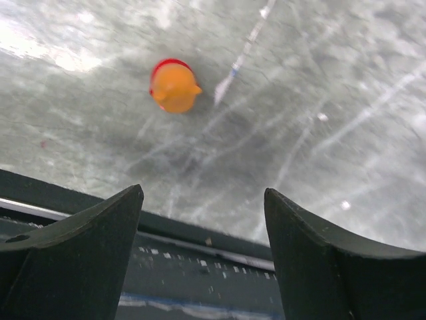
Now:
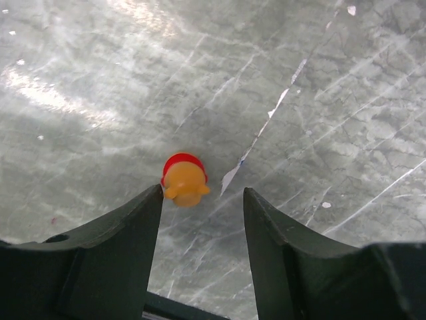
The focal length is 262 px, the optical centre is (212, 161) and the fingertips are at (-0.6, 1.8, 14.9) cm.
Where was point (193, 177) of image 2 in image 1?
[184, 78]
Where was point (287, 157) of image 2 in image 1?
[283, 64]
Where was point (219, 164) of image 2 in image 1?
[211, 74]
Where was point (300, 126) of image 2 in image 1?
[296, 27]
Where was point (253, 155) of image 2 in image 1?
[246, 63]
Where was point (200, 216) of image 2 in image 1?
[194, 132]
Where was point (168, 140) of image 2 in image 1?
[153, 48]
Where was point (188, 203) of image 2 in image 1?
[180, 106]
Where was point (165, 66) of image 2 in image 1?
out of view
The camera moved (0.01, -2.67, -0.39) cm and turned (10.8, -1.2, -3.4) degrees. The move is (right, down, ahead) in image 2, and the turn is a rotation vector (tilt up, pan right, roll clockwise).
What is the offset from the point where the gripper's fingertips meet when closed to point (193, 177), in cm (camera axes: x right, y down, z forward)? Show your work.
Match in image 1: (184, 78)
Lens distortion: small
Corrected for the turn = (184, 78) rotated by (-10.8, 1.2, 3.4) degrees = (194, 129)
Parallax in y = 129 − 177 = -48 px
Pixels from centre = 129 − 161 = -32 px
Depth = (focal length × move down − pixels from centre × move ahead) / parallax = (262 × (-2.67) − (-32) × (-0.39)) / (-48) = (-699.54 − 12.48) / (-48) = -712.02 / (-48) = 14.8 cm
Right of the camera = (x − centre x) × depth / focal length = (193 − 212) × 14.8 / 262 = -1.1 cm
Down from the camera = (y − centre y) × depth / focal length = (177 − 161) × 14.8 / 262 = 0.9 cm
Offset = (right, down, depth) − fingertips = (-1.1, 0.9, 14.8) − (-0.6, 1.8, 14.9) = (-0.5, -0.9, -0.1) cm
Between the fingers? maybe
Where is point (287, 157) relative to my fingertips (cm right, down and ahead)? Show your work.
Match in image 1: (283, 64)
Lens distortion: small
Corrected for the turn = (283, 64) rotated by (-10.8, 1.2, 3.4) degrees = (289, 121)
Parallax in y = 121 − 157 = -36 px
Pixels from centre = 121 − 161 = -40 px
Depth = (focal length × move down − pixels from centre × move ahead) / parallax = (262 × (-2.67) − (-40) × (-0.39)) / (-36) = (-699.54 − 15.6) / (-36) = -715.14 / (-36) = 19.9 cm
Right of the camera = (x − centre x) × depth / focal length = (287 − 212) × 19.9 / 262 = 5.7 cm
Down from the camera = (y − centre y) × depth / focal length = (157 − 161) × 19.9 / 262 = -0.3 cm
Offset = (right, down, depth) − fingertips = (5.7, -0.3, 19.9) − (-0.6, 1.8, 14.9) = (6.3, -2.1, 5.0) cm
Between the fingers? no
